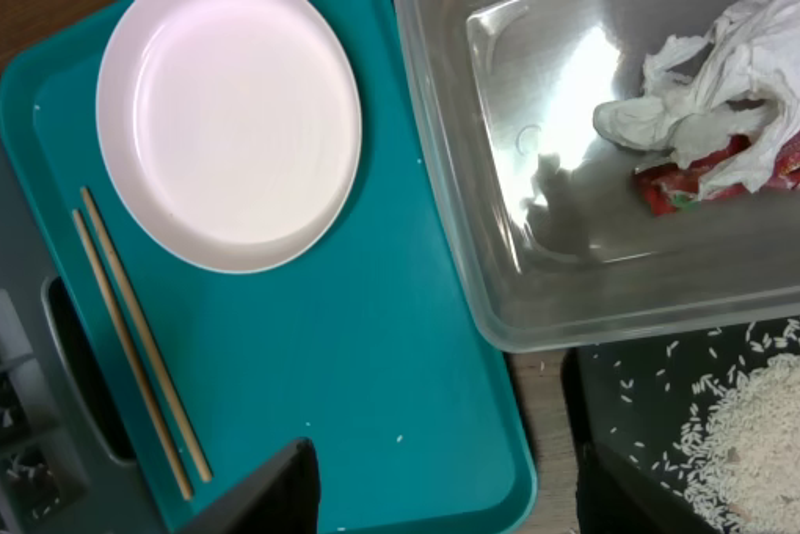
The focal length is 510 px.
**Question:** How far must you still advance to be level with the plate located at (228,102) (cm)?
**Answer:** 27.4

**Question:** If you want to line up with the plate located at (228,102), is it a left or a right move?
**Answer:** left

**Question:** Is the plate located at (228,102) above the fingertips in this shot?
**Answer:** yes

